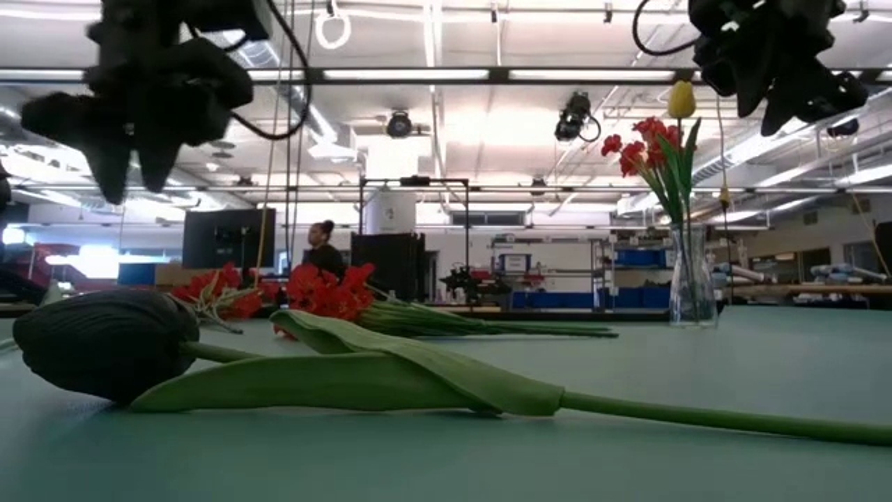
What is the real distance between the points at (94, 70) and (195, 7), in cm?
9.5
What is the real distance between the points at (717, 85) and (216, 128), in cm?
52.7
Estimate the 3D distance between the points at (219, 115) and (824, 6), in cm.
56.9
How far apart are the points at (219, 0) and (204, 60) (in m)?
0.10
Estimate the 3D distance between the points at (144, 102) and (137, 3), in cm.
10.3
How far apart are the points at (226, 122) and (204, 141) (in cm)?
3.1
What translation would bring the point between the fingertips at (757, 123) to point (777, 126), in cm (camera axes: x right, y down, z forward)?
1.7, 0.3, -0.1
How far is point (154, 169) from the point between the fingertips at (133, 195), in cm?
3.1
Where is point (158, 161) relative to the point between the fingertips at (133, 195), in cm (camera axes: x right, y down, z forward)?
2.4, -2.6, -0.6
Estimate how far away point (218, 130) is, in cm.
43.6
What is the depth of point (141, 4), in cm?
37.2
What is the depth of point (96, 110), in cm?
37.2
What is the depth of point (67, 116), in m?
0.35
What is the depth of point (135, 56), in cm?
35.3
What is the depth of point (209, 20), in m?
0.39
